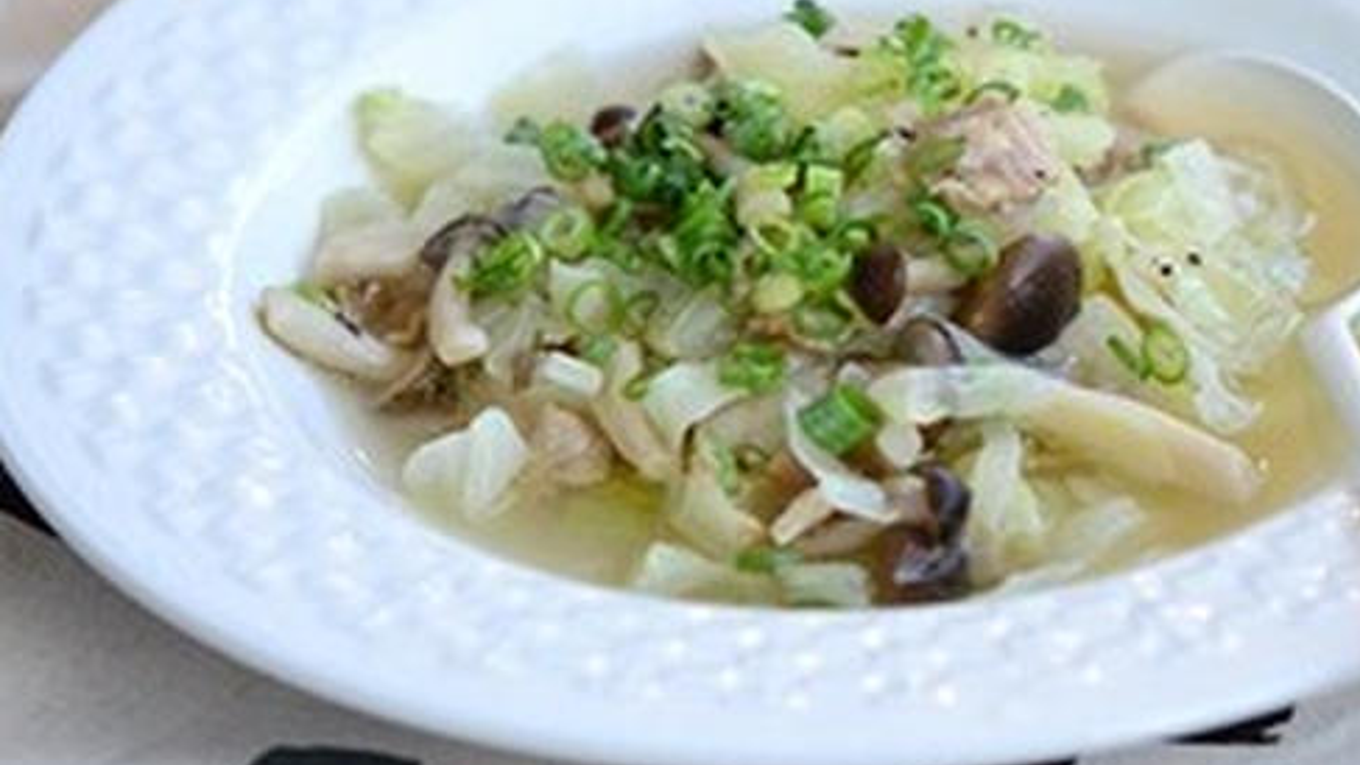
the brown mushroom cap located at (x=1026, y=294), width
(in inches) 0.5
